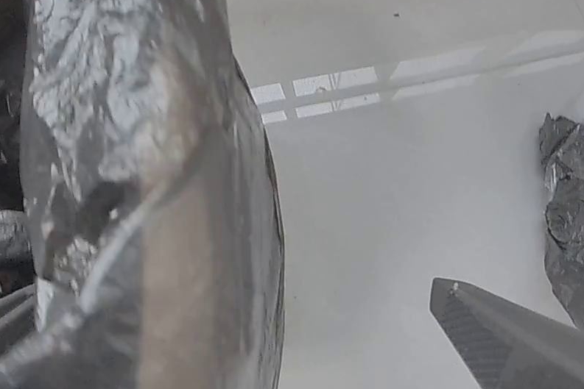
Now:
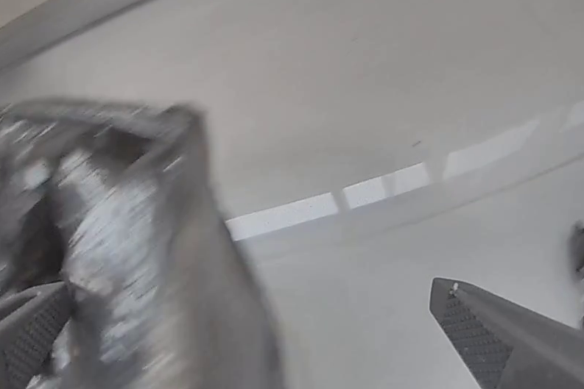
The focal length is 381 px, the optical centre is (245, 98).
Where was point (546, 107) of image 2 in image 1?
[529, 4]
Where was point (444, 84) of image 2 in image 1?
out of view
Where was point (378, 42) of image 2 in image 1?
out of view
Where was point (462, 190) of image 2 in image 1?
[439, 68]
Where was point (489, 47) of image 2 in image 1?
out of view
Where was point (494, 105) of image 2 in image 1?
out of view
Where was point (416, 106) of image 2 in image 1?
out of view
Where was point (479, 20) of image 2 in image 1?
out of view
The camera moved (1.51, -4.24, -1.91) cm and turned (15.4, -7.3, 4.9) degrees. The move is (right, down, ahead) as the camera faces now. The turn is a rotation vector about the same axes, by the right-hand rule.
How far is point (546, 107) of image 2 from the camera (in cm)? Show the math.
Same point in image 1: (529, 4)
Lens distortion: too large to triangulate
Depth ≈ 30.0 cm
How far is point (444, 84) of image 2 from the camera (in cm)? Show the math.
Same point in image 1: out of view, so can't triangulate
Depth ≈ 35.4 cm
